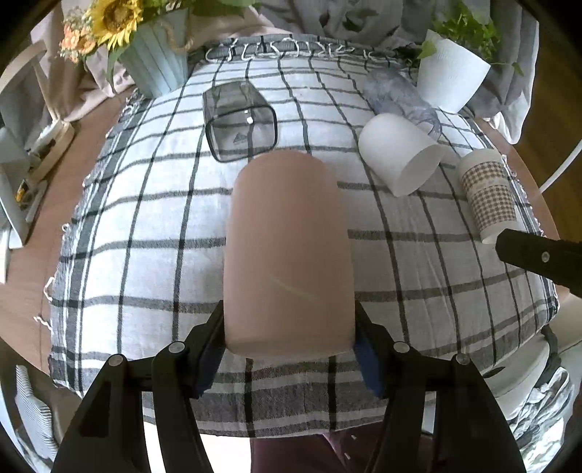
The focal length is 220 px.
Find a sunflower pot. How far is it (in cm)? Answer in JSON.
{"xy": [166, 72], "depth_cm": 25.4}
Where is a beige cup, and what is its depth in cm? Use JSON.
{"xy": [287, 260], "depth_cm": 9.0}
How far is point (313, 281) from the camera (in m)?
0.087
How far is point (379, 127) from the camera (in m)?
0.168
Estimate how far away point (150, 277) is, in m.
0.162
